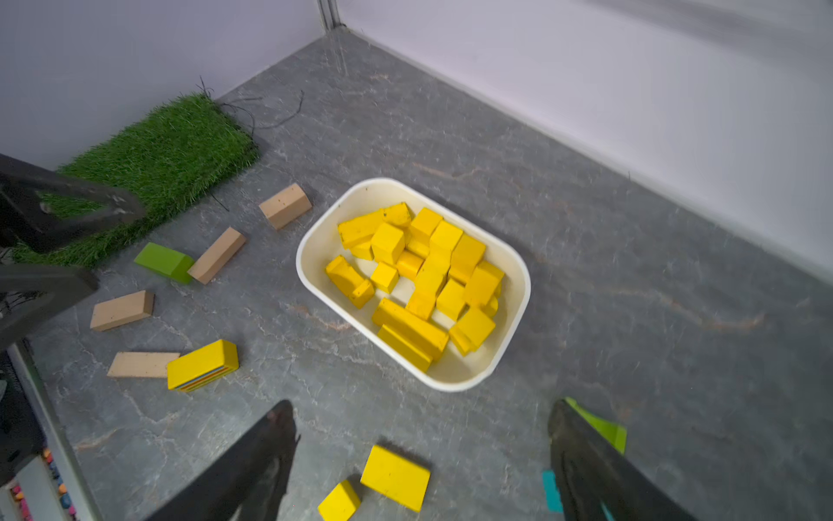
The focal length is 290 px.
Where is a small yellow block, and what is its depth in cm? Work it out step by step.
Pixel: (397, 478)
Opposite edges: (366, 463), (425, 492)
Span in the image = √((425 − 366)² + (492 − 463)²) = 66 px
Real span ≈ 6.0 cm
Distance = focal length × real span / span in the image = 290 × 6.0 / 66 = 26.4 cm
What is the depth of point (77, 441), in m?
0.310
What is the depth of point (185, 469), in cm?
29.5
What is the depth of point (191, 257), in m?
0.408
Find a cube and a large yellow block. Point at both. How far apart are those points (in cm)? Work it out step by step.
Cube: pixel (388, 237), depth ≈ 34.1 cm
Large yellow block: pixel (429, 339), depth ≈ 32.9 cm
Offset in the image plane ≈ 11.7 cm
Depth offset = 34.1 − 32.9 = 1.2 cm
Distance = √(offset in the image plane² + depth offset²) = √(11.7² + 1.2²) = 11.8 cm
